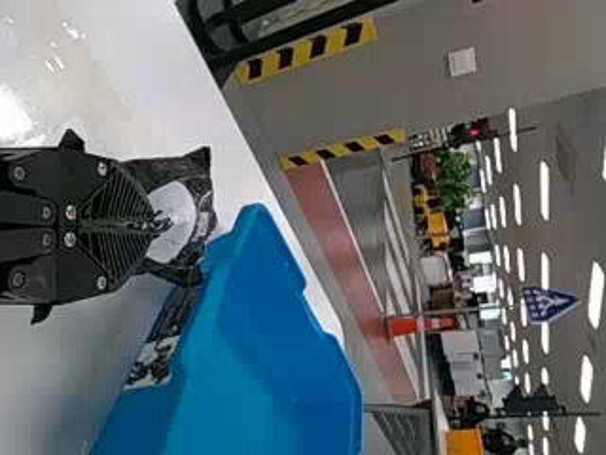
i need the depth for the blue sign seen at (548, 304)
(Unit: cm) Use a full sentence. The estimated depth of the blue sign seen at (548, 304) from the camera is 445.3 cm.
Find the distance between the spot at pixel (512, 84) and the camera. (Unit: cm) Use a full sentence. The depth of the spot at pixel (512, 84) is 214.9 cm.
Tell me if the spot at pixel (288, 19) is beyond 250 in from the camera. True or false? False
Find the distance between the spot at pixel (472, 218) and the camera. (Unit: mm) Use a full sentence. Measured from the camera, the spot at pixel (472, 218) is 8399 mm away.
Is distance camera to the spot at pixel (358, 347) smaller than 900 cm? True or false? True
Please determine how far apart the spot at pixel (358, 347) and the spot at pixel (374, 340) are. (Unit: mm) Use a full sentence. The estimated distance from the spot at pixel (374, 340) to the spot at pixel (358, 347) is 557 mm.
